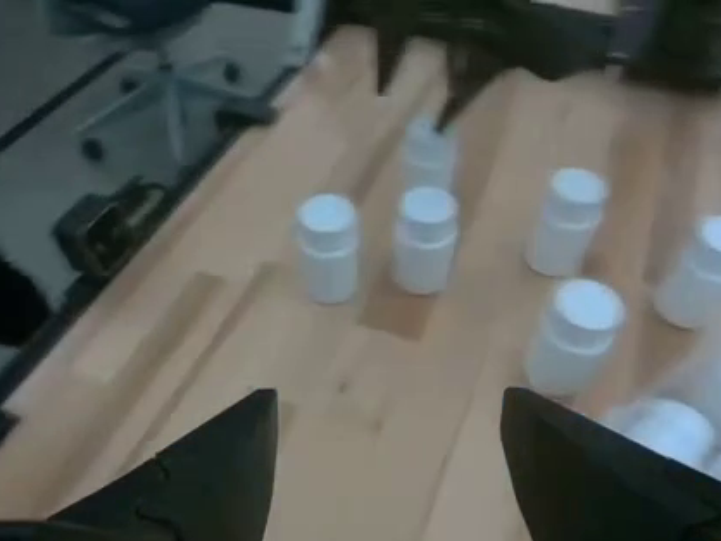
Which direction, right or left, should a viewer glance to move from the white cap @ 326,223 over to the bottle @ 568,224 in this picture?
A) left B) right
Answer: B
Sweeping your eyes across this photo in one direction, from which side, left or right, should you start so that the bottle @ 568,224 is seen before the white cap @ 326,223?
A) right B) left
Answer: A
